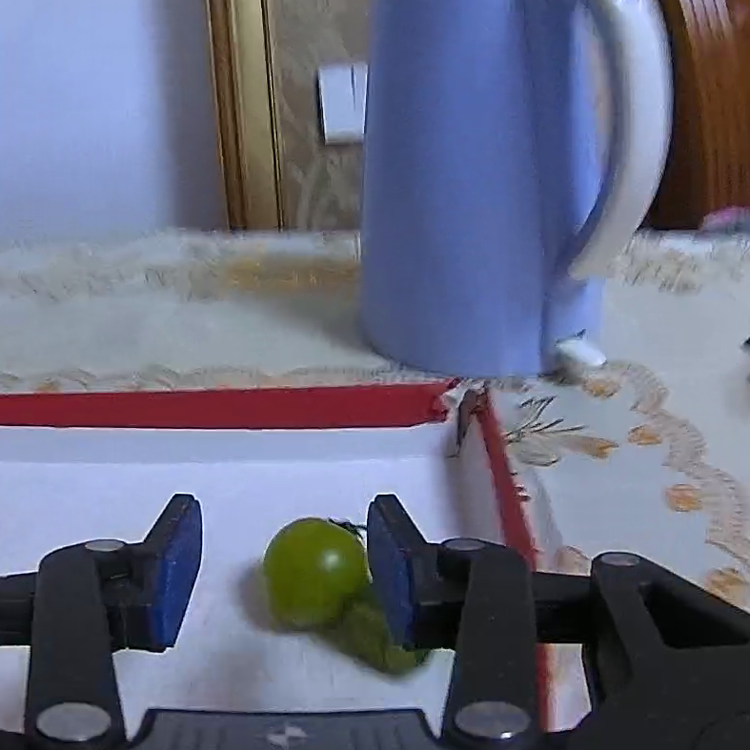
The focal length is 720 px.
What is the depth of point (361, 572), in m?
0.218
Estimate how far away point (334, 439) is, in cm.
31.0
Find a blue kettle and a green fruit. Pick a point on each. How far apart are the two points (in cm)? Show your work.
Blue kettle: at (496, 215), depth ≈ 35.0 cm
Green fruit: at (311, 564), depth ≈ 21.8 cm
Difference across the image ≈ 16.7 cm
Depth difference = 35.0 − 21.8 = 13.2 cm
Straight-line distance = √(difference across the image² + depth difference²) = √(16.7² + 13.2²) = 21.3 cm
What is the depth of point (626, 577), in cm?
8.2
